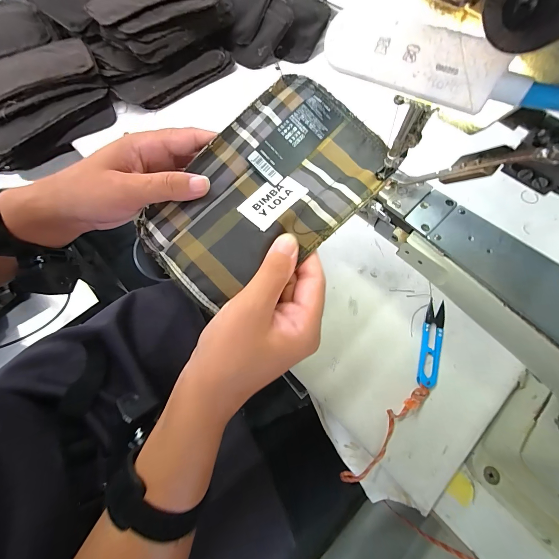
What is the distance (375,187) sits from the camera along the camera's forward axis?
0.725 ft

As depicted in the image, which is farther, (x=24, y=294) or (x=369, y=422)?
(x=24, y=294)

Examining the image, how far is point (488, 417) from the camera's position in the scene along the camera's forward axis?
0.281 meters

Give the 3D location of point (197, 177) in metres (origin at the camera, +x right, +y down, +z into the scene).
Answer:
(-0.067, -0.083, 0.226)

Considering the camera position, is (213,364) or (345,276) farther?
(345,276)

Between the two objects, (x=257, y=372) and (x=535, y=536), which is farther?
(x=535, y=536)

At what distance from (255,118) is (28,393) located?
0.414 metres

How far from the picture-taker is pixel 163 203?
231 millimetres

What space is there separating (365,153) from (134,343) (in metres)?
0.401

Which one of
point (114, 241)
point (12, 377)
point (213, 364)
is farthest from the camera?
point (114, 241)

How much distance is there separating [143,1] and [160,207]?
17.49 inches

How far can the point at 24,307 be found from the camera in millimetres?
653

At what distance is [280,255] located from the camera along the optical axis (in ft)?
0.651

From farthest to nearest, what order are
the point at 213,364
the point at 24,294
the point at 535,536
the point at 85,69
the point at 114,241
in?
1. the point at 114,241
2. the point at 24,294
3. the point at 85,69
4. the point at 535,536
5. the point at 213,364

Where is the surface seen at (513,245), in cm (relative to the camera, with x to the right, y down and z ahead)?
(17.2, -2.5, 20.3)

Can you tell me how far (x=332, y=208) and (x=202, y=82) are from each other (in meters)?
0.437

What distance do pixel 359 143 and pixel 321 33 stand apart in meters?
0.466

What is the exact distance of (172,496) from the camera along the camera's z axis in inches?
7.32

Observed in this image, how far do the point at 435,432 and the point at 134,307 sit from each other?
42.9cm

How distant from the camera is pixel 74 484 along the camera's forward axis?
0.970 ft

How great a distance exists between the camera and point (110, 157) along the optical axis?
214 millimetres

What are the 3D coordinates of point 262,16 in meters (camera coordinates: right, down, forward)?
(-0.030, -0.481, 0.506)

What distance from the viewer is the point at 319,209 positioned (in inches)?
8.44
